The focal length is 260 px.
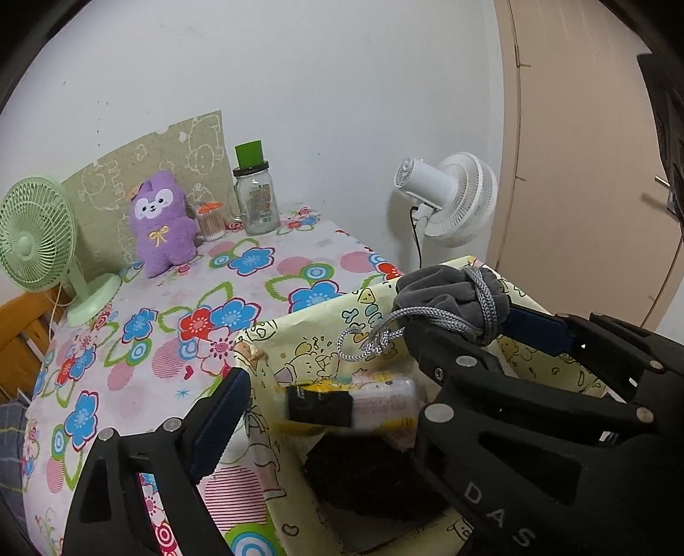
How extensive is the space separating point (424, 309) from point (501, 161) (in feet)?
3.788

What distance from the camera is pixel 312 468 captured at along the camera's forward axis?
0.127 m

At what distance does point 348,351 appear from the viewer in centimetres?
18.7

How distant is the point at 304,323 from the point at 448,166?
27.42 inches

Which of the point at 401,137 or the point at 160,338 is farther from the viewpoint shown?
the point at 401,137

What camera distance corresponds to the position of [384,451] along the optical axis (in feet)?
0.425

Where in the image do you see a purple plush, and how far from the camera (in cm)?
(160, 222), 39.7 cm

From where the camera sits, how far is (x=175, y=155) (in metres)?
0.430

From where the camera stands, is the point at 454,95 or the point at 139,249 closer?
the point at 139,249

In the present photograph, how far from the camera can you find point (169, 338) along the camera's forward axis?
287 mm

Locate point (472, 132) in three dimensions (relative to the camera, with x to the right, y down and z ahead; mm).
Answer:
(483, -632, 766)

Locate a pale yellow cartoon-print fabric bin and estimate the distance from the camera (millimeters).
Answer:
[299, 316], 160 millimeters

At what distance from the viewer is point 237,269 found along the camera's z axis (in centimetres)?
40.4

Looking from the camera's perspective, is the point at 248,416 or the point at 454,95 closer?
the point at 248,416

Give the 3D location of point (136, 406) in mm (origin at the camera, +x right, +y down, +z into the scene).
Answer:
(-233, 119, 207)

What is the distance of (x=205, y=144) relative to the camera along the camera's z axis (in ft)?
1.490

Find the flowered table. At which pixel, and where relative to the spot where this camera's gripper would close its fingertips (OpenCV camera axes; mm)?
[171,342], offset (-222, 21, 151)

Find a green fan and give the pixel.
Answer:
[38, 243]

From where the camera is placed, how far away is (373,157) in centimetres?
67.1

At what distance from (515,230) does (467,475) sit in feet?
3.955

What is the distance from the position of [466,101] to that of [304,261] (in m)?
0.869

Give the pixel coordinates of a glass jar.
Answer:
(256,205)

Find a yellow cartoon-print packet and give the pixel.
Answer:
(350, 406)
